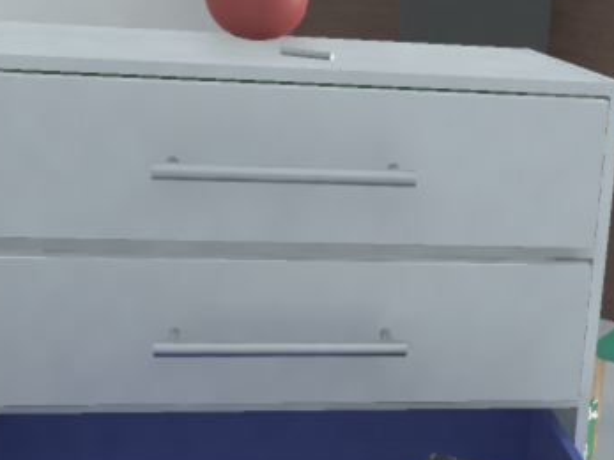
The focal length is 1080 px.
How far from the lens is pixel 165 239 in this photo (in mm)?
713

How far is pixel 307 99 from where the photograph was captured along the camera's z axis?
695 millimetres

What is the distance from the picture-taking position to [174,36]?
0.901m

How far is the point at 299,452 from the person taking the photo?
2.774ft

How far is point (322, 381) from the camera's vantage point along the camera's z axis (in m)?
0.742

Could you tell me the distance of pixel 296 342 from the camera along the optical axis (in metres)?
0.700

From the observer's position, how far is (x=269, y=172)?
66.9 cm

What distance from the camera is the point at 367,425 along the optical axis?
84.3 centimetres
